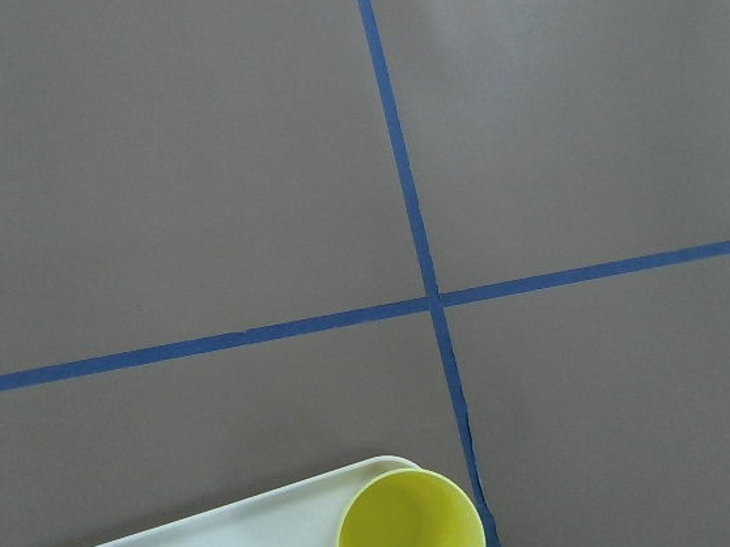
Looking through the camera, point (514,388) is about four hundred sixteen millimetres away.
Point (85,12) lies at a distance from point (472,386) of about three hundred eighty-six millimetres.
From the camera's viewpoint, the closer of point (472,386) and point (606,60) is point (472,386).
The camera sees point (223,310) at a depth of four hundred four millimetres.
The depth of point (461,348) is four hundred eighteen millimetres.
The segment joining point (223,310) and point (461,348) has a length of one hundred sixty-three millimetres.
